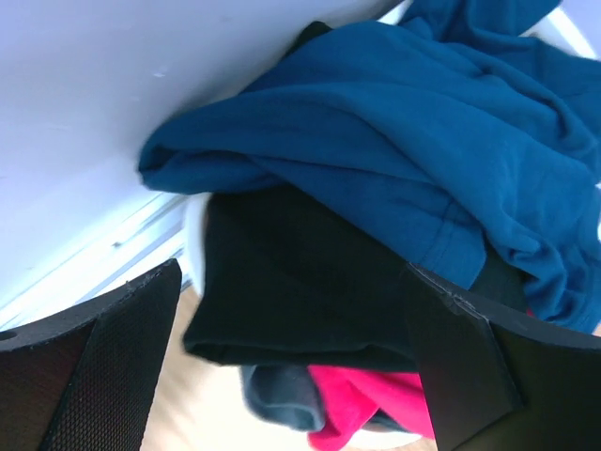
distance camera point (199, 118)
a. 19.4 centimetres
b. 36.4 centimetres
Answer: a
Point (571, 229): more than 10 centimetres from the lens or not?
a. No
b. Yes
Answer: b
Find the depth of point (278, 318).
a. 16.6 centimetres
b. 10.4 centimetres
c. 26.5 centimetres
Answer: a
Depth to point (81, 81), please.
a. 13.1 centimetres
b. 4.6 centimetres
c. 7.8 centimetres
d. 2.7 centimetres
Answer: a
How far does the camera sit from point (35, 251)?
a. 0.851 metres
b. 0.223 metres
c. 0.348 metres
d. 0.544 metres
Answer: b
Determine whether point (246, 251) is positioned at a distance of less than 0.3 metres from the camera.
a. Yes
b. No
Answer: a
